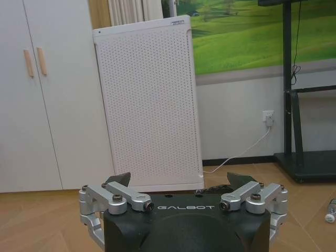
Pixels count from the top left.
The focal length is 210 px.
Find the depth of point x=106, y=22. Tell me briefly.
I'd say 138 cm.
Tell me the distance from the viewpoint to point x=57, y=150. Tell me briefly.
134 cm or so.
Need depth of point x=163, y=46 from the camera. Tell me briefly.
It's about 111 cm away.
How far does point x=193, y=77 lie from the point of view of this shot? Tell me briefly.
Approximately 112 cm.
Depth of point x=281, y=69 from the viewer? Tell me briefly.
Around 154 cm.
